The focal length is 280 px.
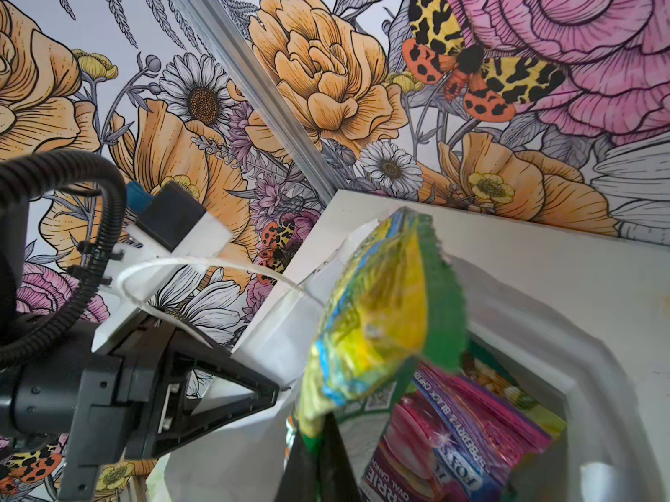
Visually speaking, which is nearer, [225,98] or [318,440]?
[318,440]

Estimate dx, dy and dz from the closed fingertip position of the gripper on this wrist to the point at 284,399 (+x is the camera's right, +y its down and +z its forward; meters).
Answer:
(-0.032, 0.046, 0.105)

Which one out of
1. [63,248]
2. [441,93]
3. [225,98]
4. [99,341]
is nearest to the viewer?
[99,341]

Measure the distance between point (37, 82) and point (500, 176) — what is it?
584 mm

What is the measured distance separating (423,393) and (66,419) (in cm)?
21.8

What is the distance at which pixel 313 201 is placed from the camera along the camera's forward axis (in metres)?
0.66

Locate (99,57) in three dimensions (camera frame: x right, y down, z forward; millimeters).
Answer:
(-311, -237, 359)

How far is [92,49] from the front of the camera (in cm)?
35.3

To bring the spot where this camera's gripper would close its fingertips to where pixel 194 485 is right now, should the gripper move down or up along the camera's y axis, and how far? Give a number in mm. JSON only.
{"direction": "down", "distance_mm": 82}

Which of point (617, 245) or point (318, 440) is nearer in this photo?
point (318, 440)

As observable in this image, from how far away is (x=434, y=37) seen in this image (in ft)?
0.94

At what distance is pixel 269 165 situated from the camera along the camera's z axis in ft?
1.84

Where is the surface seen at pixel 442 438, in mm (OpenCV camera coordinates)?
(72, 118, 191)

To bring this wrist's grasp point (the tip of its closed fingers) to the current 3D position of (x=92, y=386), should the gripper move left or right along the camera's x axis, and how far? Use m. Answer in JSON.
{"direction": "left", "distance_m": 0.108}

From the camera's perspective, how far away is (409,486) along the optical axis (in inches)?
7.82

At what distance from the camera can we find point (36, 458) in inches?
16.13

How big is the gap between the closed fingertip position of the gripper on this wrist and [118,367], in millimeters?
105

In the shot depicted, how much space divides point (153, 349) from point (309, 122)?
0.47 m

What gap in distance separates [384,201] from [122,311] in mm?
477

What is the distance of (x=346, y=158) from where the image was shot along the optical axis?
55.2cm

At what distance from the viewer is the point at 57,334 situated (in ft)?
0.44

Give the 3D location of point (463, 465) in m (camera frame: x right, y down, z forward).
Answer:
(0.081, 0.128, 0.180)

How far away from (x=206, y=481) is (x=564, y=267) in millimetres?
418

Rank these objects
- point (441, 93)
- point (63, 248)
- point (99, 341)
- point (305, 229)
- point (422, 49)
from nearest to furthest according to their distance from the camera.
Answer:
point (99, 341)
point (422, 49)
point (441, 93)
point (63, 248)
point (305, 229)

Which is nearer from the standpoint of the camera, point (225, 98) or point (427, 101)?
point (427, 101)

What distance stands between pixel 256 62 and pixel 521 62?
37.9 cm

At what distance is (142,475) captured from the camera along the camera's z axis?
0.53 metres
